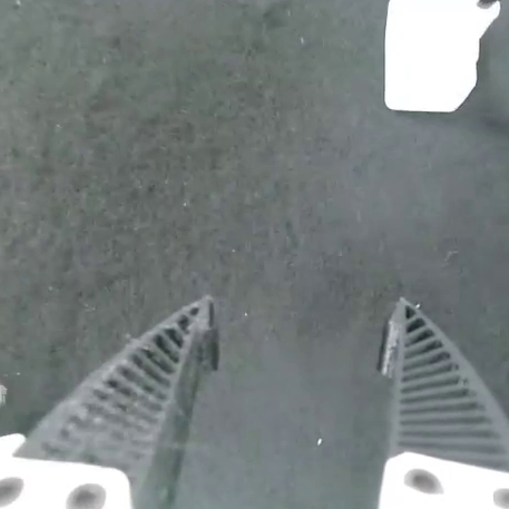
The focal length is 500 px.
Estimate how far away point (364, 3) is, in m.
0.21
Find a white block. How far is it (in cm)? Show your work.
Position in the image: (436, 26)
Endpoints: (385, 48), (479, 48)
Size in pixels = 479 - 385 = 94 px
Actual size ≈ 3.6 cm
Distance = focal length * actual size / size in pixels = 500 * 3.6 / 94 = 19.1 cm
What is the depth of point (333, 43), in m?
0.21
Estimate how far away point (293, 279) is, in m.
0.19
